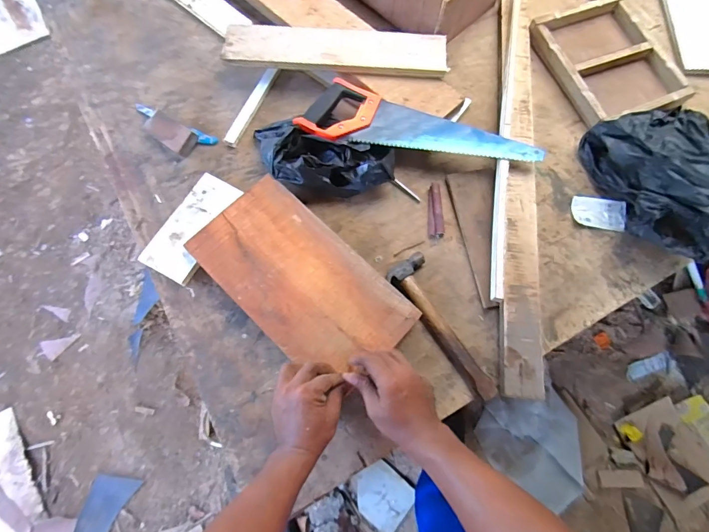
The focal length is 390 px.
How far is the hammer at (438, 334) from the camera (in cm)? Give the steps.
Opposite edges: (405, 258), (484, 400)
True size across the view ≈ 26.3 cm
Apparent size = √((484 - 405)² + (400 - 258)²) = 162 px
Depth = focal length · true size / apparent size = 390 · 26.3 / 162 = 63.3 cm
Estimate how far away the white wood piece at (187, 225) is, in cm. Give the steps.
Opposite edges: (219, 178), (160, 273)
True size across the view ≈ 19.3 cm
Apparent size = √((219 - 160)² + (273 - 178)²) = 112 px
Depth = focal length · true size / apparent size = 390 · 19.3 / 112 = 67.2 cm
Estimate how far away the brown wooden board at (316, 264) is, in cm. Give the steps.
Opposite edges: (233, 203), (392, 348)
True size across the view ≈ 34.4 cm
Apparent size = √((392 - 233)² + (348 - 203)²) = 215 px
Depth = focal length · true size / apparent size = 390 · 34.4 / 215 = 62.4 cm
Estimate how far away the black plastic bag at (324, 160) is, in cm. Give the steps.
Opposite edges: (253, 138), (394, 178)
True size across the view ≈ 26.3 cm
Apparent size = √((394 - 253)² + (178 - 138)²) = 147 px
Depth = focal length · true size / apparent size = 390 · 26.3 / 147 = 69.8 cm
